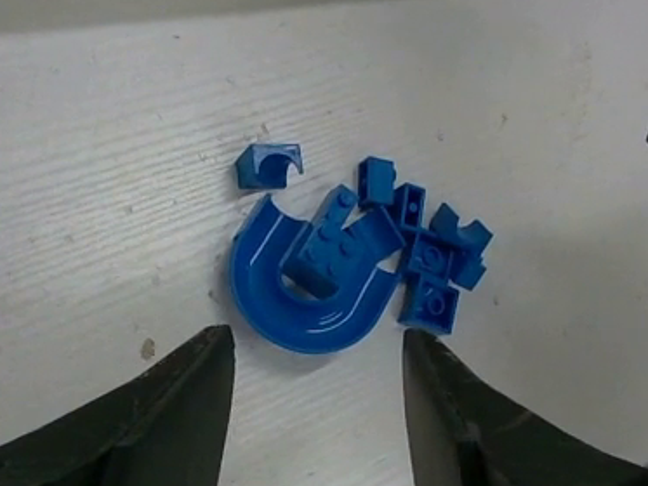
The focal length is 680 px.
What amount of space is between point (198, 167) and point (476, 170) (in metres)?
0.105

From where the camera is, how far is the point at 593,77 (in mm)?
291

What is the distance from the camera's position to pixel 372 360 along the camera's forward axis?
0.719ft

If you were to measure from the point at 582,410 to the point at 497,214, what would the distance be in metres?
0.081

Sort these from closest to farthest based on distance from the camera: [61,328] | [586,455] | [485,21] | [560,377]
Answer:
[586,455] → [61,328] → [560,377] → [485,21]

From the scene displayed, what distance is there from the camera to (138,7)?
0.214 meters

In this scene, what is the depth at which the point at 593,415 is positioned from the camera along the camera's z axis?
0.250 meters

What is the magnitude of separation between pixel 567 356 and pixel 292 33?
154 mm

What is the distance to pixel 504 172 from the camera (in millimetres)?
259

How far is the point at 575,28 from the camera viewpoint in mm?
293

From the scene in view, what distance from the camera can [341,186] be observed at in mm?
220

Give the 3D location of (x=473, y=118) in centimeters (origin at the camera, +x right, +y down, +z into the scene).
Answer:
(5.7, -4.7, 25.8)

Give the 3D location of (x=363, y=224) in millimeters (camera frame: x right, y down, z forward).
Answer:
(13, -6, 222)

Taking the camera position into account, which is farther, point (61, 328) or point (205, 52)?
point (205, 52)

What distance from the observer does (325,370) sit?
0.212 meters

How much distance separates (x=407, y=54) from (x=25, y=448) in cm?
20.6

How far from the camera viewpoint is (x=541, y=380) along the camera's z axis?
0.244m

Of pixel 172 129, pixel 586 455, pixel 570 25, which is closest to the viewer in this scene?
pixel 586 455

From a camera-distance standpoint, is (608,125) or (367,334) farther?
(608,125)

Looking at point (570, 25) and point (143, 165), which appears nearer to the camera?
point (143, 165)

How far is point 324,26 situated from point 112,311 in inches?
4.80

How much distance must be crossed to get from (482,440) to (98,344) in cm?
13.3

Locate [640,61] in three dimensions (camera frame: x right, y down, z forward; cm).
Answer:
(14.5, -8.3, 30.6)
